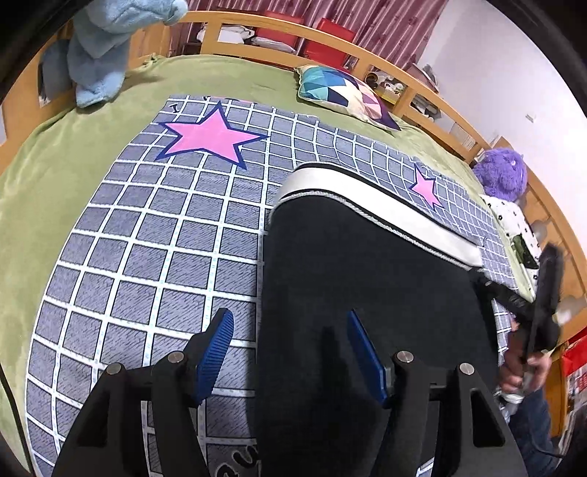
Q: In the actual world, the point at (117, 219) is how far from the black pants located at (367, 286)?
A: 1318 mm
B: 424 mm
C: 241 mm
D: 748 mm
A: C: 241 mm
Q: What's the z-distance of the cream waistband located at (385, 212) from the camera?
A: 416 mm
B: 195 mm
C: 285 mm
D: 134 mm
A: B: 195 mm
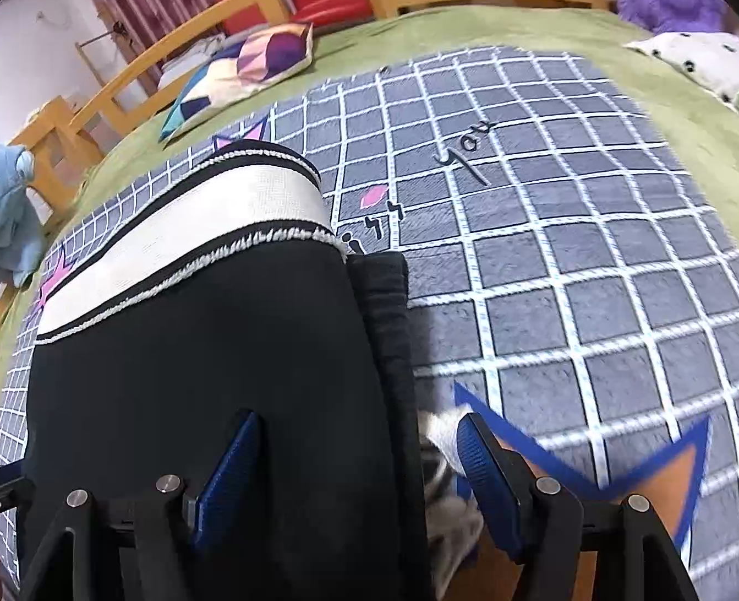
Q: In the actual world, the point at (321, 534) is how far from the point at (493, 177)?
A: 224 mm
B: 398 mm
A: A: 224 mm
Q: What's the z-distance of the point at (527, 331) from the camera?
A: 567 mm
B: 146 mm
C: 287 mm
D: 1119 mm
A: B: 146 mm
